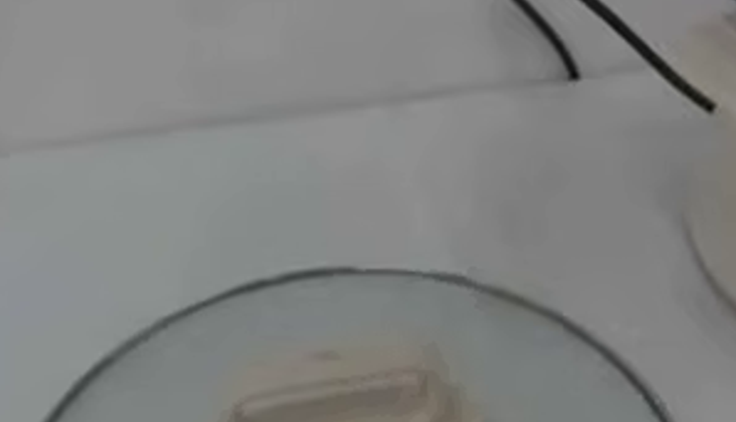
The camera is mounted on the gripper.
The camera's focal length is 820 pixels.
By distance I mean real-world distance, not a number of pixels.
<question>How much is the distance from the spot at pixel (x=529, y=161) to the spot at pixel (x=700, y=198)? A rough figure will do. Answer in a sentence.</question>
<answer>The actual distance between the spot at pixel (x=529, y=161) and the spot at pixel (x=700, y=198) is close to 12 cm.</answer>
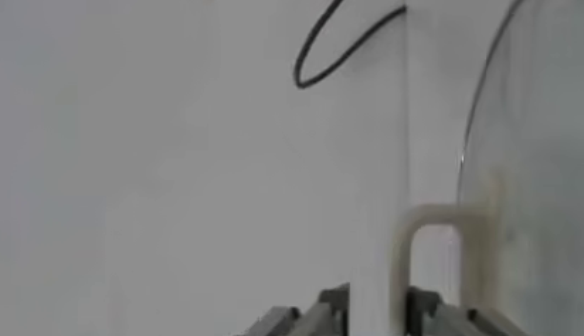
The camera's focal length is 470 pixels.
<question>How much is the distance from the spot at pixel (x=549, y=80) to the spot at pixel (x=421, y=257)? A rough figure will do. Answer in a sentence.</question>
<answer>The actual distance between the spot at pixel (x=549, y=80) and the spot at pixel (x=421, y=257) is close to 29 cm.</answer>
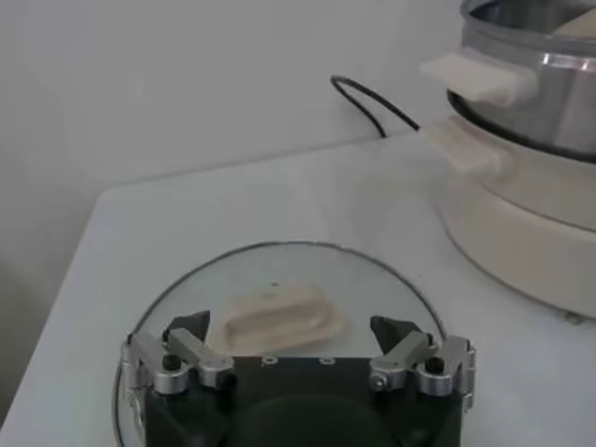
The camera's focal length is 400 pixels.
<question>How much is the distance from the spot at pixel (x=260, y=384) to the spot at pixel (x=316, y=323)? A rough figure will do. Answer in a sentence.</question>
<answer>The actual distance between the spot at pixel (x=260, y=384) and the spot at pixel (x=316, y=323) is close to 17 cm.</answer>
